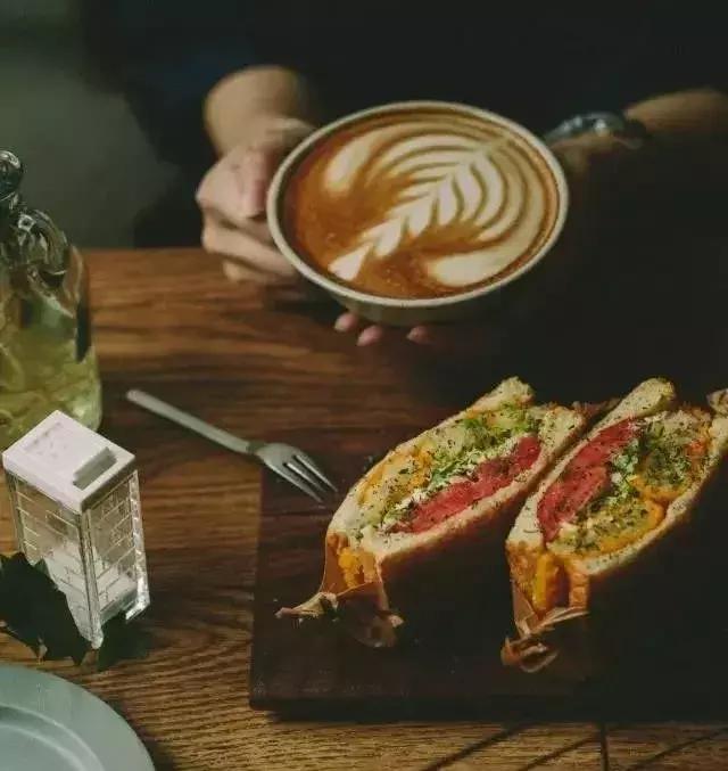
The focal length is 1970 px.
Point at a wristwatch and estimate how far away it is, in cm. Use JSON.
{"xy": [601, 126], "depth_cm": 94.6}
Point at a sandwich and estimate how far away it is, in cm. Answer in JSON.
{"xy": [438, 513], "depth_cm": 77.9}
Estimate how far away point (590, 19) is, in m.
1.014
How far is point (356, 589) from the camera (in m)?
0.765
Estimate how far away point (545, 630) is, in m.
0.754
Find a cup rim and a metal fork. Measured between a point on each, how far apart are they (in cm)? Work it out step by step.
Cup rim: at (414, 301), depth ≈ 78.4 cm
Metal fork: at (263, 451), depth ≈ 83.3 cm
Difference across the image ≈ 8.8 cm
Depth difference = 83.3 - 78.4 = 4.9 cm
Total distance = √(difference across the image² + depth difference²) = √(8.8² + 4.9²) = 10.1 cm
